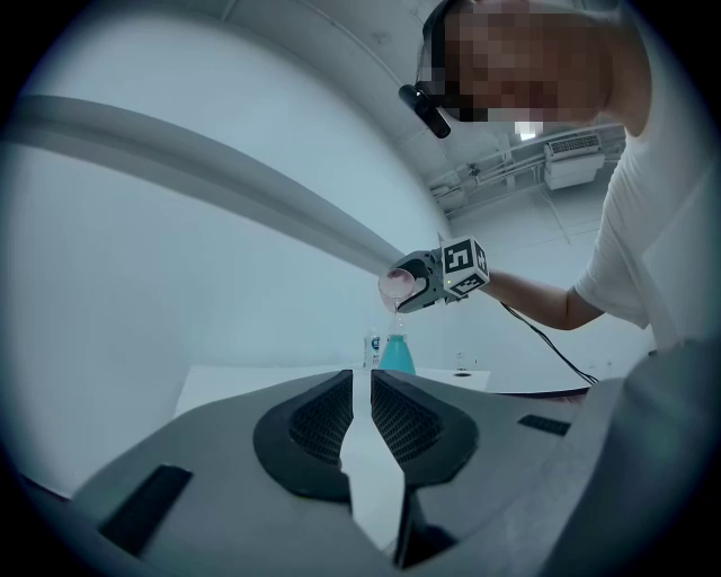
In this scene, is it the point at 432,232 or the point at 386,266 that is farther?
the point at 432,232

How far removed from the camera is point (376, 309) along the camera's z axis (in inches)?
43.54

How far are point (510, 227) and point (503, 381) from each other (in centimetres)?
231.9

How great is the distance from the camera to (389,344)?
0.291 metres

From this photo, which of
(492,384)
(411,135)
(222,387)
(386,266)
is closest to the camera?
(222,387)

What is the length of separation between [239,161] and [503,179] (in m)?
3.390

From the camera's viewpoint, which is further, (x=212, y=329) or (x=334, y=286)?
(x=334, y=286)

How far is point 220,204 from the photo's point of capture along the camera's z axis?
0.527m

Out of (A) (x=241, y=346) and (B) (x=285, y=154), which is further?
(B) (x=285, y=154)

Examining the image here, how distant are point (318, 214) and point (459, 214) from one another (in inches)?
114.29

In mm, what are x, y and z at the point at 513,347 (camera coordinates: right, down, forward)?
(2025, 799, 1775)

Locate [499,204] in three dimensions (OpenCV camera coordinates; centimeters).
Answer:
(237.2, -144.9, 229.4)

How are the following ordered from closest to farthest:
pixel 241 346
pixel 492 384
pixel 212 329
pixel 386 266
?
pixel 212 329, pixel 241 346, pixel 386 266, pixel 492 384

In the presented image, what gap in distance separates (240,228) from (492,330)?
2865 millimetres

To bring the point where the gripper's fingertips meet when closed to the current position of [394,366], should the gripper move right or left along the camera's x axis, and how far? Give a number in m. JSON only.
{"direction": "right", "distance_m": 0.046}

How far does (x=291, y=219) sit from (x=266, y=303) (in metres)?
0.423

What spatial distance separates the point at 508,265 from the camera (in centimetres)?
207.2

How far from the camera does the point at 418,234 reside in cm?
150.0

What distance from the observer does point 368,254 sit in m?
1.147

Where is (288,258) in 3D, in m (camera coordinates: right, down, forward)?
(-0.328, -0.133, 0.724)

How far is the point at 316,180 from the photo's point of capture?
0.711m

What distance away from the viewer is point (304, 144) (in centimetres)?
69.0

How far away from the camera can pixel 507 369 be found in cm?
174.0

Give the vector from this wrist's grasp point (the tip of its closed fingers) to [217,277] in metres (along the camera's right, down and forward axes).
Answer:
(-0.523, -0.091, 0.392)

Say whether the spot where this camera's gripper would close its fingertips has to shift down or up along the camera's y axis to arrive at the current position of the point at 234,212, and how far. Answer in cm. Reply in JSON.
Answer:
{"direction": "up", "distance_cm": 36.5}

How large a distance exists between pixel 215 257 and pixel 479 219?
11.256 ft

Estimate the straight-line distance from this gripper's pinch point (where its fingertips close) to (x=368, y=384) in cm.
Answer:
41.0
